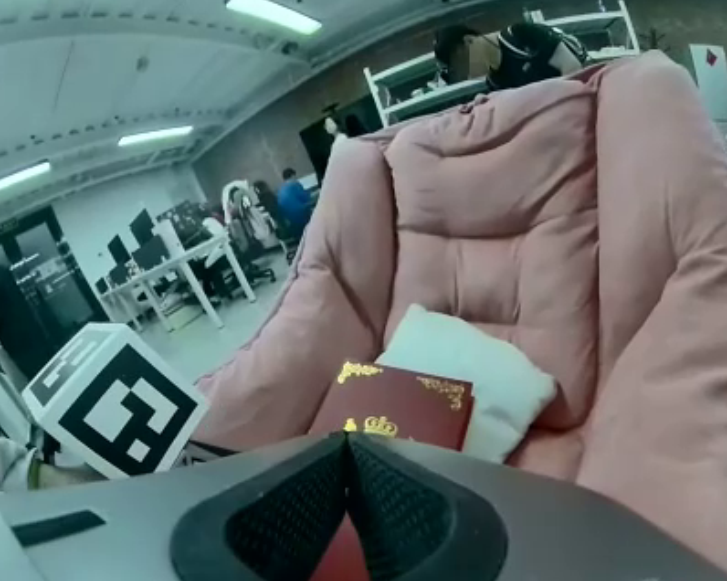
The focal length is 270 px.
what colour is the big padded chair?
the chair is a dusty pink.
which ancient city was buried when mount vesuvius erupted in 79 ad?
pompeii was buried by that eruption, along with nearby herculaneum.
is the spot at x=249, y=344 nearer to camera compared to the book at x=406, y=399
no
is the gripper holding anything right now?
no, its jaws look empty.
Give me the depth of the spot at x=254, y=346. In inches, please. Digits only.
15.7
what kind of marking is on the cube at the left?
it has a blocky black and white square marker, a bit like a qr code.
